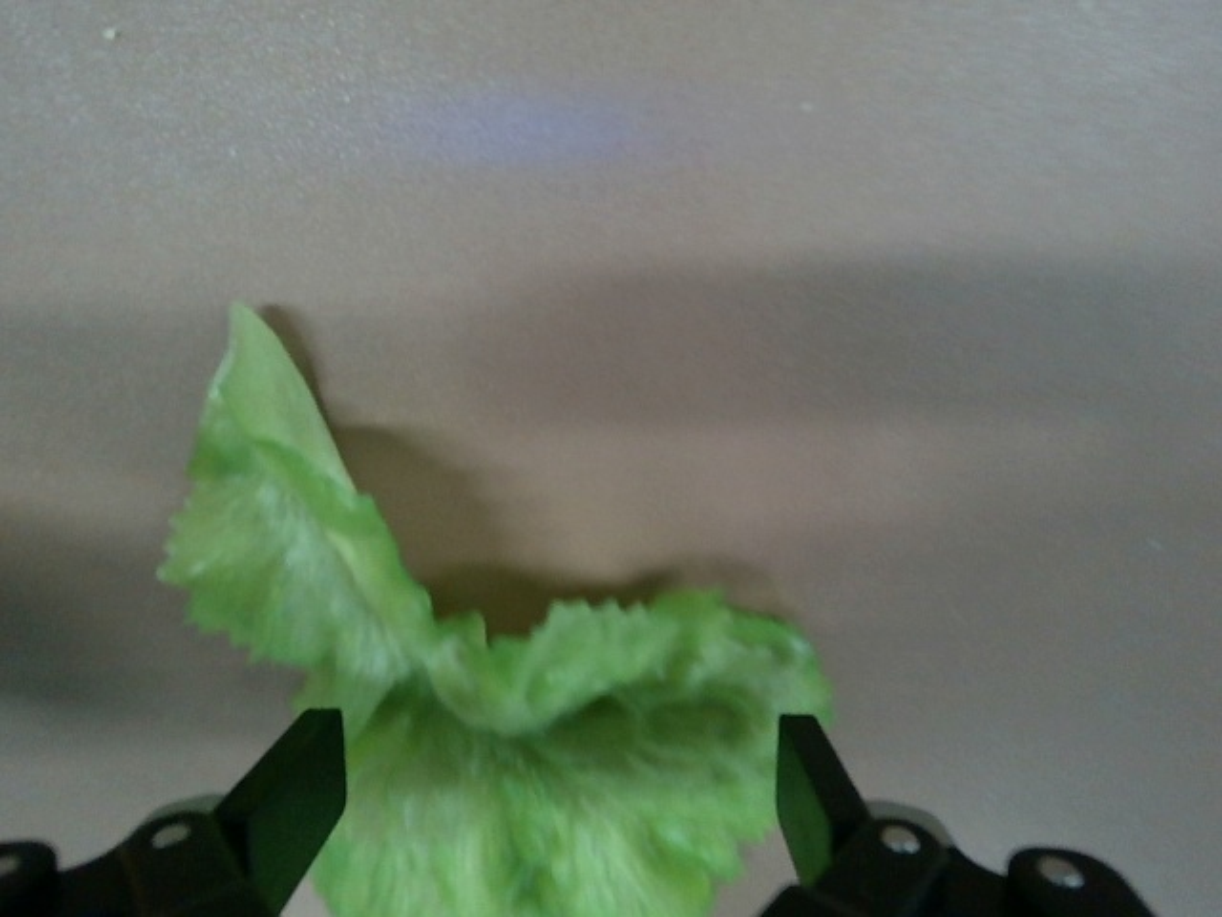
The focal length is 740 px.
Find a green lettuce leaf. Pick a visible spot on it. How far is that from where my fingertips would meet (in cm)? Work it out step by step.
Where the fingertips would meet: at (567, 731), depth: about 16.4 cm
Green lettuce leaf: at (575, 768), depth: about 16.4 cm
Ahead = object depth - fingertip depth = 16.4 - 16.4 = 0.0 cm
Right of the fingertips: about 0.2 cm
Down from the fingertips: about 0.8 cm
Total distance = sqrt(ahead^2 + right^2 + down^2) = sqrt(0.0^2 + 0.2^2 + 0.8^2) = 0.8 cm
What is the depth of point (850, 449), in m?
0.15
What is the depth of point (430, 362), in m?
0.14
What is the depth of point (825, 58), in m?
0.13
